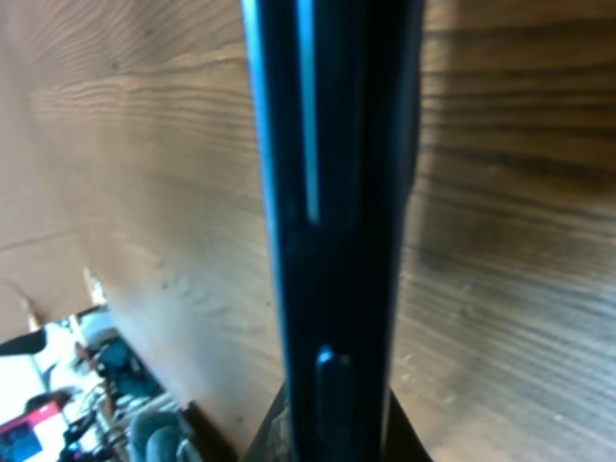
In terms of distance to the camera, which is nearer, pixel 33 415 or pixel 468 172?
pixel 468 172

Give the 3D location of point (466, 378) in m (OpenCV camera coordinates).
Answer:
(0.055, 0.051, 0.150)

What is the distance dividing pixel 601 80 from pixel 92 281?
88.7cm

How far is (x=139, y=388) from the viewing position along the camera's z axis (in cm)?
324.5

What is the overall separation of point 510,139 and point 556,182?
15 millimetres

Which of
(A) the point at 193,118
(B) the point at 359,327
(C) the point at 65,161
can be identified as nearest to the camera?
(B) the point at 359,327

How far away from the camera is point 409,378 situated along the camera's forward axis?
17.8 centimetres

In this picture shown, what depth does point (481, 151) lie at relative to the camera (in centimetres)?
11.5

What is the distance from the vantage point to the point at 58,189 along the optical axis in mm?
790

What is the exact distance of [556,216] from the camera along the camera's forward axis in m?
0.105

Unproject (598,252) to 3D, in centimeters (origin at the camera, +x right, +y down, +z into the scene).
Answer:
(6.9, 0.5, 9.9)

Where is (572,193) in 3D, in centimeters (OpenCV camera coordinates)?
(6.3, -0.9, 10.0)

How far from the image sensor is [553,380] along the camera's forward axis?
12.1 cm

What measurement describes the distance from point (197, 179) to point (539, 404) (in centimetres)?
22.5

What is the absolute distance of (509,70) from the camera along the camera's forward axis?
0.102 meters

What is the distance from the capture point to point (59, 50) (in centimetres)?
45.5

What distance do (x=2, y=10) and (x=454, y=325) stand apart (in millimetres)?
758

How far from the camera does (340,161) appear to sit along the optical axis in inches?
2.32

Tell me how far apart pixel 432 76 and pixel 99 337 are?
3.914 m

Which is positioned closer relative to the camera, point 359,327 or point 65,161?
point 359,327

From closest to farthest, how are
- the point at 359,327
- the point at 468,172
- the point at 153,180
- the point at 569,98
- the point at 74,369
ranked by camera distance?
the point at 359,327
the point at 569,98
the point at 468,172
the point at 153,180
the point at 74,369

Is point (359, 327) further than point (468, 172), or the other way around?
point (468, 172)

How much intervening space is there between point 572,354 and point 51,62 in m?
0.566
